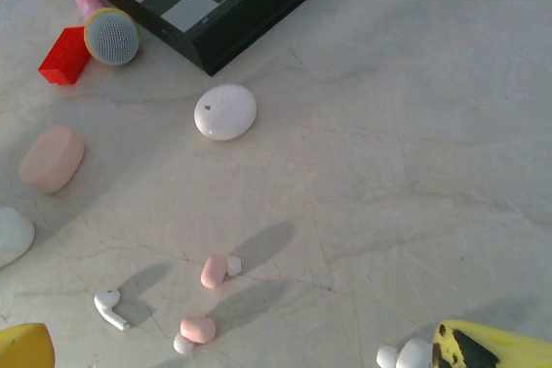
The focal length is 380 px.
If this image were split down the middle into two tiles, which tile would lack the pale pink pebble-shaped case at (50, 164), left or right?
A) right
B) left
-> A)
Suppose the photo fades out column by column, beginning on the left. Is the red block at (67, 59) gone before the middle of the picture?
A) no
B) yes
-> B)
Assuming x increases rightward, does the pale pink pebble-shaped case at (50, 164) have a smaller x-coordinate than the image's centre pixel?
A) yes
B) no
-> A)
